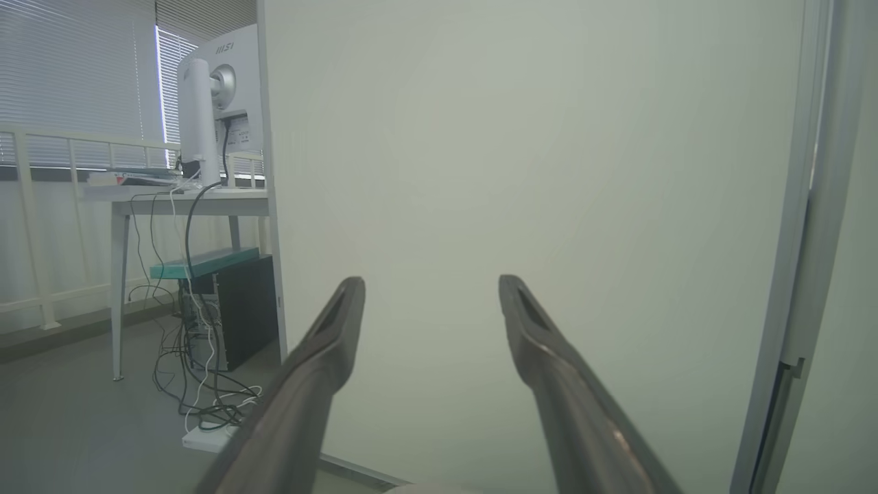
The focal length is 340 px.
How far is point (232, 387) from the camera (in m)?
1.382
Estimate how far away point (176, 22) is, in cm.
238.5
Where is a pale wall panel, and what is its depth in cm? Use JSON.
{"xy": [549, 172], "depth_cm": 58.2}
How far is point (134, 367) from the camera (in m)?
1.561
